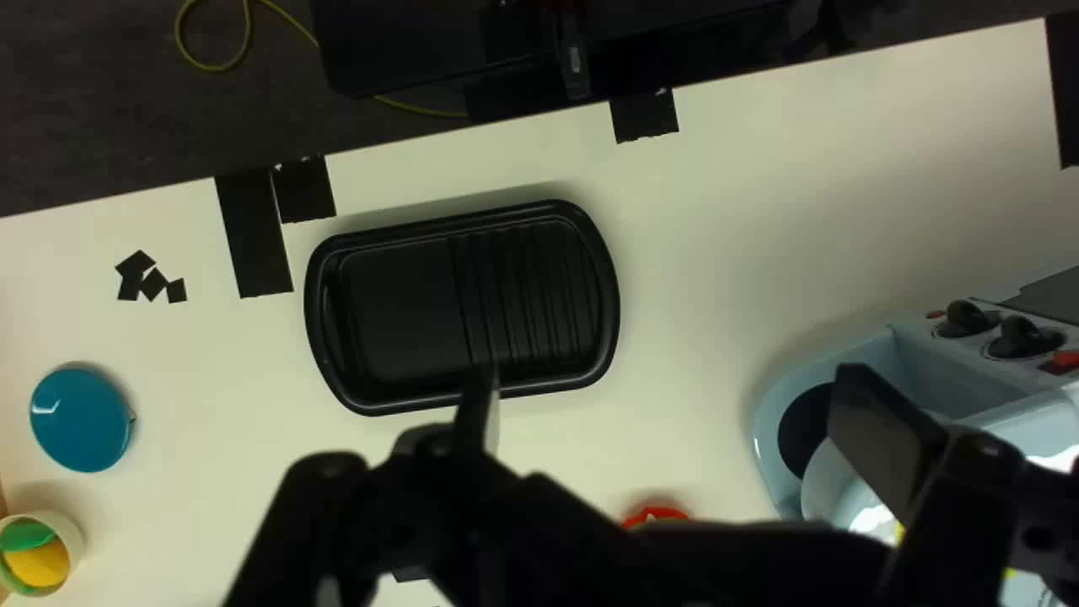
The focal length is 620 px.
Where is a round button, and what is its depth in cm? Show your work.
Position in the image: (80, 416)
Endpoints: (42, 381), (119, 458)
Apparent size = sqrt((119 - 42)^2 + (458 - 381)^2) = 109 px
Actual size ≈ 10.4 cm
Depth = focal length * actual size / apparent size = 620 * 10.4 / 109 = 59.2 cm
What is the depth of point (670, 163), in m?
0.506
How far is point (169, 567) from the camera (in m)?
0.618
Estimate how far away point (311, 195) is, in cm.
54.2
